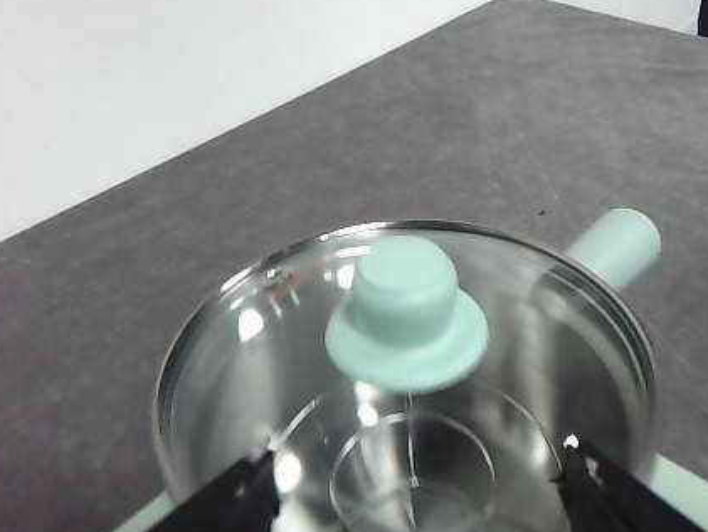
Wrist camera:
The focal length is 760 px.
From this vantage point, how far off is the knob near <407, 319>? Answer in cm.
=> About 21.5 centimeters
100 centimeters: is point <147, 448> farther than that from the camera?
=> No
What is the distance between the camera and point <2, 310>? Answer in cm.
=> About 51.5 centimeters
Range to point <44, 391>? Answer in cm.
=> About 45.4 centimeters
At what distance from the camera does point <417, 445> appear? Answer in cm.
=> About 28.8 centimeters
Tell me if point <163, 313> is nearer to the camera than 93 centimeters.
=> Yes
